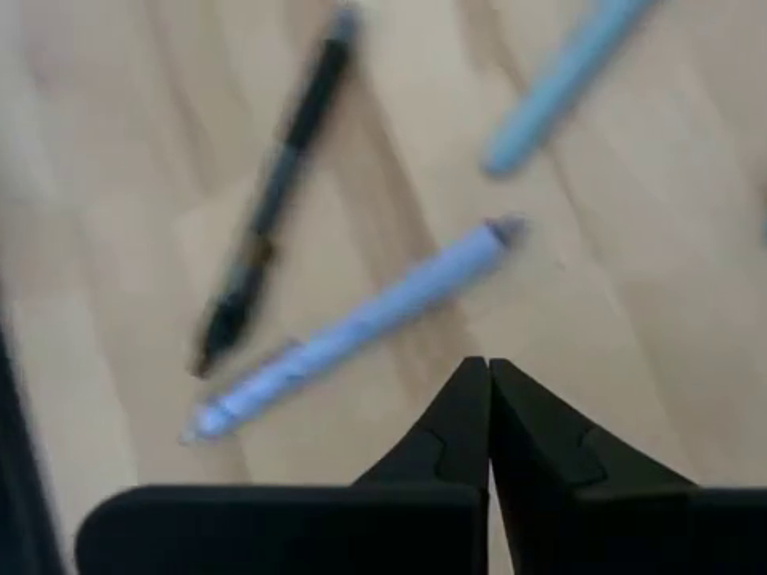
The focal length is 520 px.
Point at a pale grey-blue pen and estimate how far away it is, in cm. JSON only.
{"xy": [593, 45], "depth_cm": 15.6}
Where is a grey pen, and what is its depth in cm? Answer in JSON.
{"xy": [234, 305], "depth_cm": 18.2}
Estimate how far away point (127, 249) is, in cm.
20.7
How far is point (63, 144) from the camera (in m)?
0.22
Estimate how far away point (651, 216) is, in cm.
15.4
